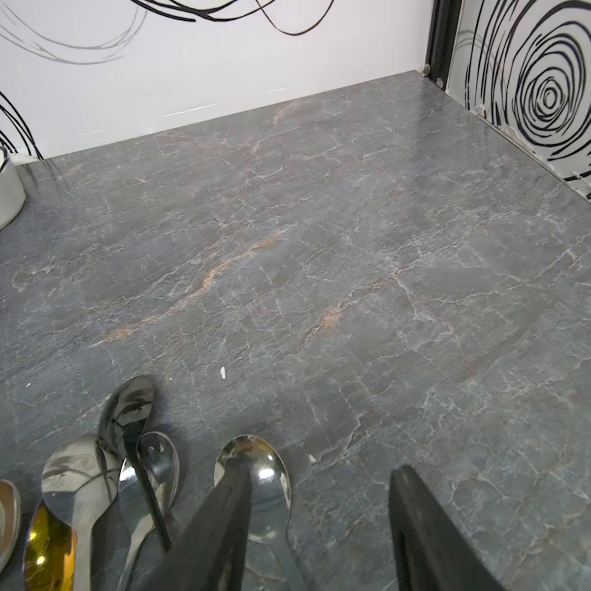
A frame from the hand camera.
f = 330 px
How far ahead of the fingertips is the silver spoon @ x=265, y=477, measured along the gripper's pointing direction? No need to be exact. 6 centimetres.
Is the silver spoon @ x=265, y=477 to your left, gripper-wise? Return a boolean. True
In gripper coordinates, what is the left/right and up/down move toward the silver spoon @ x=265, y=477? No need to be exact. Left: 3 centimetres, down: 8 centimetres.
